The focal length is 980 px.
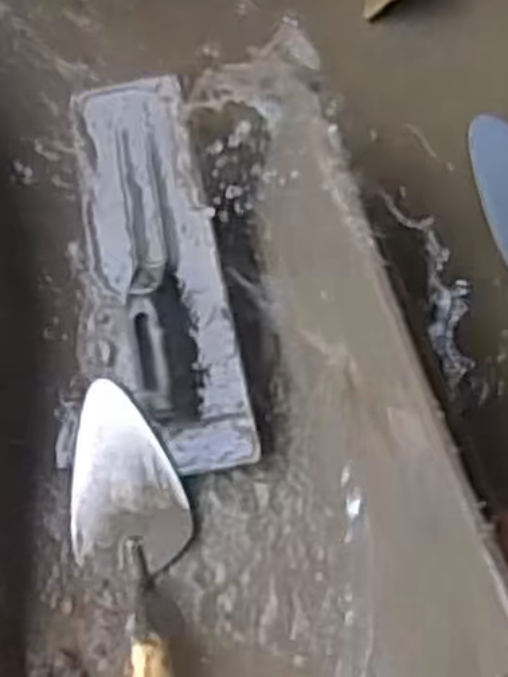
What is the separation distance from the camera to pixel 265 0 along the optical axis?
0.877m

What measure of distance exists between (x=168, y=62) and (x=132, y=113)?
167 mm

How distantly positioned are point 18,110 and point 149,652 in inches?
18.11

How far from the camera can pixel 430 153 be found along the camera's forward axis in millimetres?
791

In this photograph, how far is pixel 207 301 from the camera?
72.9 centimetres

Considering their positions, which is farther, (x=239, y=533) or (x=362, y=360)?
(x=239, y=533)

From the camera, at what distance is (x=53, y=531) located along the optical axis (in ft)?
2.390

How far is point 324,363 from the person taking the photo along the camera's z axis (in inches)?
25.87

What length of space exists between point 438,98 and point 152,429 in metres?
0.371

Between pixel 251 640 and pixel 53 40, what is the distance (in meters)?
0.541

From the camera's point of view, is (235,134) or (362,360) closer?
(362,360)

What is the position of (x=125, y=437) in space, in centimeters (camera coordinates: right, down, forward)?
(-9.3, 7.1, 73.3)

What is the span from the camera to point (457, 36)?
0.840 m

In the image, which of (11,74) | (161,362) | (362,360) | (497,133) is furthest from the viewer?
(11,74)

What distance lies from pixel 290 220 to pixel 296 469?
190 millimetres

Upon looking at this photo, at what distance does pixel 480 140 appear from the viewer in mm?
760

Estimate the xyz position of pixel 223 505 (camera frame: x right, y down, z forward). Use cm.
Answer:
(-2.2, 12.3, 74.5)

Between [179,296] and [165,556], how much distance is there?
0.188 metres

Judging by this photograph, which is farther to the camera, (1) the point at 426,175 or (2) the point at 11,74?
(2) the point at 11,74

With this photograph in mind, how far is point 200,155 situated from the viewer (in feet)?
2.368

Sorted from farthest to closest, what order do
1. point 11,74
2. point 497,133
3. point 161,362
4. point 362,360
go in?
1. point 11,74
2. point 497,133
3. point 161,362
4. point 362,360

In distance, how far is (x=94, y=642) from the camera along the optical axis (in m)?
0.714

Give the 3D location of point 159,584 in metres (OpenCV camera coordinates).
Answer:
(-0.066, 0.173, 0.723)
